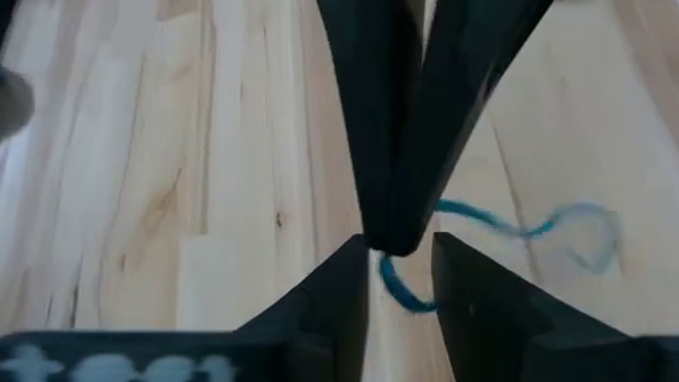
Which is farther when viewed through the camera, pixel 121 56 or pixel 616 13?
pixel 121 56

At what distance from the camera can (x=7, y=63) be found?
44.6 centimetres

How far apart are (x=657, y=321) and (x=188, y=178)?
30.2cm

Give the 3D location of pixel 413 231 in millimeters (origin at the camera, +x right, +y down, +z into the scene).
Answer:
(15, 8, 89)

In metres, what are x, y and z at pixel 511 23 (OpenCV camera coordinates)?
(0.030, -0.030, 0.073)

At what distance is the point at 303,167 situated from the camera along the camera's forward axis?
297mm

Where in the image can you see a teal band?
(520, 230)

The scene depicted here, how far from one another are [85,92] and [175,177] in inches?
5.85

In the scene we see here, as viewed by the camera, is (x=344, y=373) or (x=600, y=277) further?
(x=600, y=277)

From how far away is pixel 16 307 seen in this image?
0.32 meters

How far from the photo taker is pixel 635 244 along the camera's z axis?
0.22 meters

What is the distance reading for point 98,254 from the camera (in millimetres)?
321

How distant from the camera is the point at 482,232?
0.803 feet

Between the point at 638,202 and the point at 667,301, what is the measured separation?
0.175 ft

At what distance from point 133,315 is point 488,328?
0.28 m

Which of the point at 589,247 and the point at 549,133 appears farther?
the point at 549,133

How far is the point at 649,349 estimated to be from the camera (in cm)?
3.6

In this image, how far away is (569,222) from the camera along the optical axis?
0.23 meters
